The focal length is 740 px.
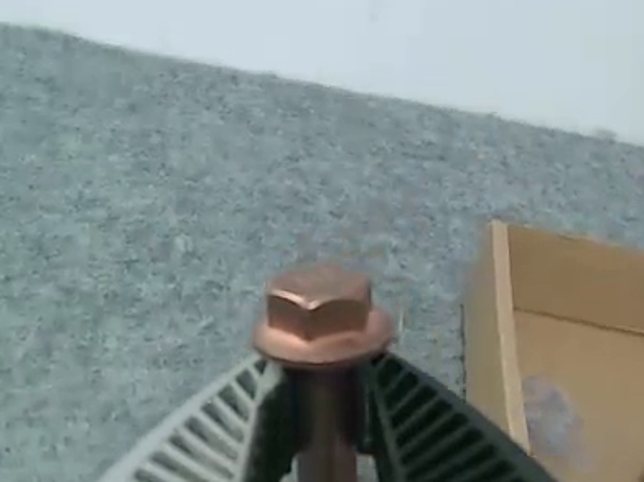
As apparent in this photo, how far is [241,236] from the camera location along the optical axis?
273mm

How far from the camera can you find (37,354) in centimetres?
22.9

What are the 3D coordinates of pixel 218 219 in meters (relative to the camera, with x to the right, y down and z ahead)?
(-0.038, -0.008, 0.278)

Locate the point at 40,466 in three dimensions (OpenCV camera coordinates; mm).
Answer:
(-74, 60, 204)

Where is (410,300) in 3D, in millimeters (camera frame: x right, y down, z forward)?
(31, 21, 260)

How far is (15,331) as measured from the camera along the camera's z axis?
0.23 metres

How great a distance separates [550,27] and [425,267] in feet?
0.56

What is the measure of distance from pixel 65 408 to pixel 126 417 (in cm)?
1.7

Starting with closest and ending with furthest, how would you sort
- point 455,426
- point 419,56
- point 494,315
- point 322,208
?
point 455,426
point 494,315
point 322,208
point 419,56

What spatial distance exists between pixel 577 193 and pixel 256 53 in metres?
0.17

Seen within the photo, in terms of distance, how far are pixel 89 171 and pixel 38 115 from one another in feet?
0.13

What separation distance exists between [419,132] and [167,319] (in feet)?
0.49

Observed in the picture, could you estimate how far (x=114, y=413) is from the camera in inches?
8.55

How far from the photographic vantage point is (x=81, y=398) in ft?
0.72

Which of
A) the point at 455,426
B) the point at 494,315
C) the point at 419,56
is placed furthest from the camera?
the point at 419,56

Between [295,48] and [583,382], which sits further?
[295,48]

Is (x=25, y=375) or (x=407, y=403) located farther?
(x=25, y=375)

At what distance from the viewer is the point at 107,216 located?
273 mm

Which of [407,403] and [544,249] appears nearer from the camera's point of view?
[407,403]

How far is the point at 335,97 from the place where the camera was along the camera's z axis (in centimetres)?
34.3

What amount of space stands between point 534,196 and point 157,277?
165 mm

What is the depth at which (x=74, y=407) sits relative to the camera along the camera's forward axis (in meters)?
0.22

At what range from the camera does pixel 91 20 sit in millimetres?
382
